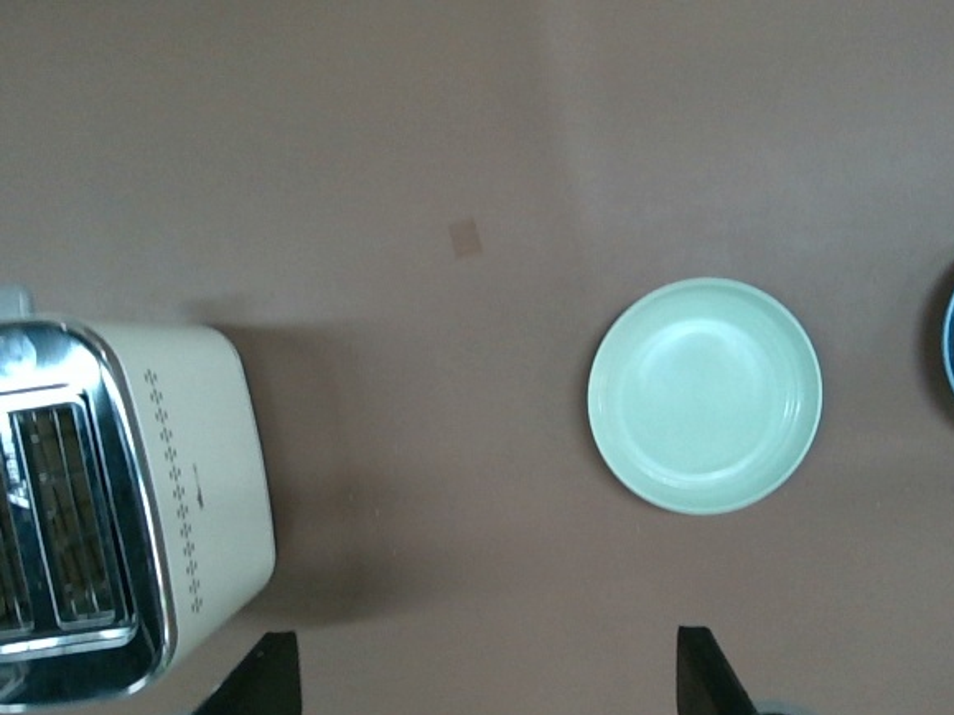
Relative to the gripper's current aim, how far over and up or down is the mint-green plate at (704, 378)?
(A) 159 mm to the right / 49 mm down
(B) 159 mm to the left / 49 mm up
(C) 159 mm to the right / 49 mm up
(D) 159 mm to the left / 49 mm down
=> C
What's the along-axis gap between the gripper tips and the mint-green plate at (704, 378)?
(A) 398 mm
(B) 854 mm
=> A
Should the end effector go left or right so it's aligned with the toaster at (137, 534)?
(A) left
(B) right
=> A
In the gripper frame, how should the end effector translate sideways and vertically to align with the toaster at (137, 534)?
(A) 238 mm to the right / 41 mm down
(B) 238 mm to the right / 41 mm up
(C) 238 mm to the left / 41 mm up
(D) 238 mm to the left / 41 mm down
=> D
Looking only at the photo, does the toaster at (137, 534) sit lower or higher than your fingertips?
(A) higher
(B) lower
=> A
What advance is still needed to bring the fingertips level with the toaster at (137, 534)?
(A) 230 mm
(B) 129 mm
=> A
